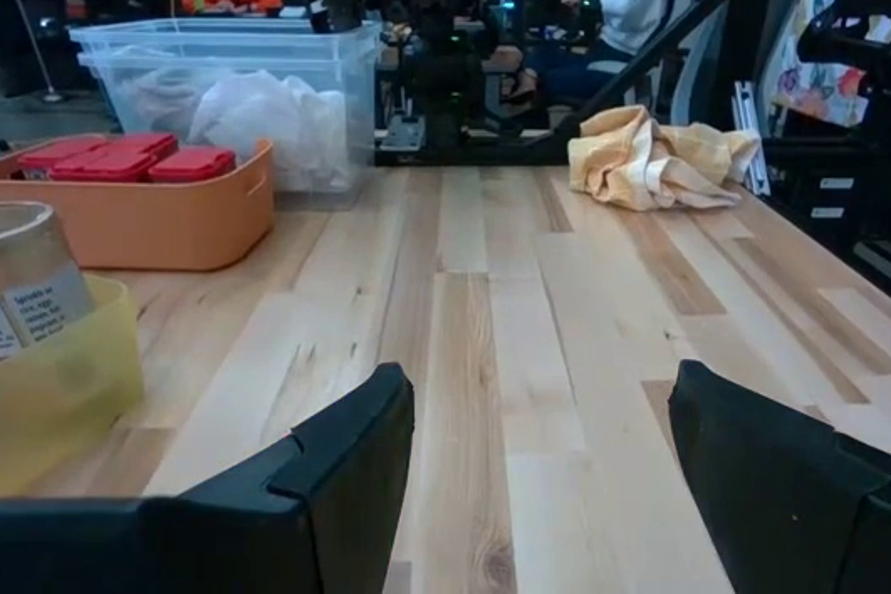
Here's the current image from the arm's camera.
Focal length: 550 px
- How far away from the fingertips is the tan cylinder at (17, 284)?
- I'd put it at 0.264 metres.
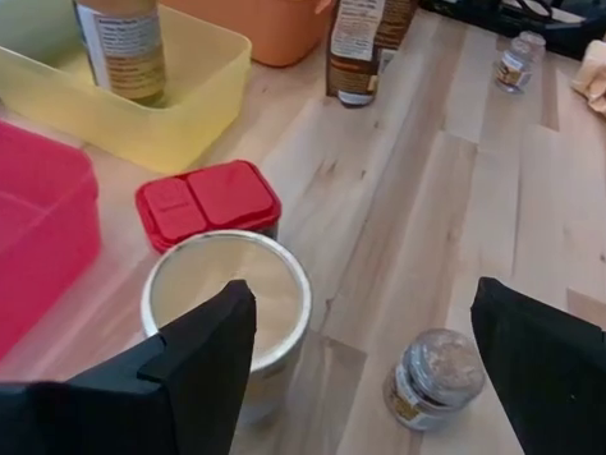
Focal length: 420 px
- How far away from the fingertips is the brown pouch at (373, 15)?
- I'd put it at 0.338 metres.
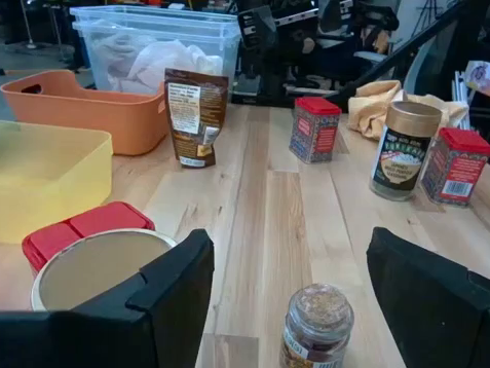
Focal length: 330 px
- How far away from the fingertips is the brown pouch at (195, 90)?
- I'd put it at 0.349 metres.
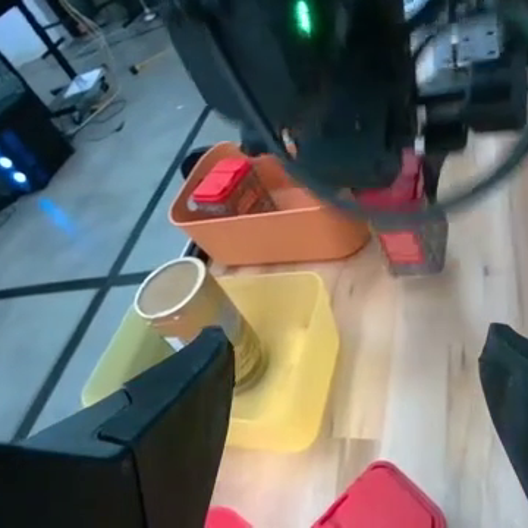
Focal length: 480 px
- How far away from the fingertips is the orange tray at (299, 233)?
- I'd put it at 0.343 metres.
